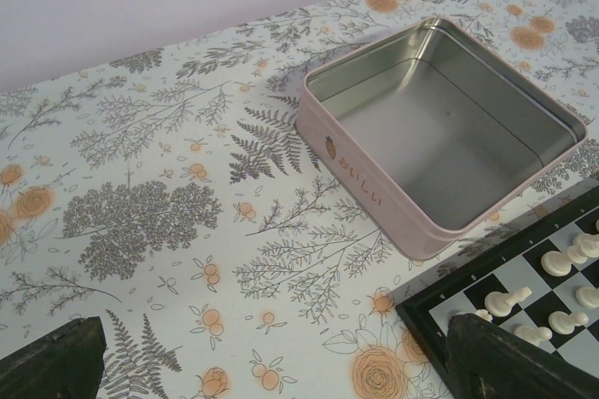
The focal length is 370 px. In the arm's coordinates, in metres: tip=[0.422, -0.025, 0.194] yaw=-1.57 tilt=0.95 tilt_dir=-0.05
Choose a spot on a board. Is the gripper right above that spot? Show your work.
Board: at (505, 270)
Going straight down, the gripper lands at: (259, 383)
Offset right in the image ~ 0.190 m
Offset up in the image ~ 0.077 m
Image right, in the arm's axes = (cos(yaw), sin(yaw)) = (cos(-1.57), sin(-1.57)) = (0.001, -1.000)
Image up, in the arm's axes = (-sin(yaw), cos(yaw)) = (1.000, 0.001)
Move = offset right * image right + offset up * image up = 0.190 * (0.001, -1.000) + 0.077 * (1.000, 0.001) = (0.077, -0.190) m
Target = tip + move = (0.422, -0.025) + (0.077, -0.190) = (0.499, -0.215) m
Length of the move = sqrt(0.077**2 + (-0.190)**2) = 0.205 m
Lined up (within 0.02 m)? 0.205 >= 0.02, so no
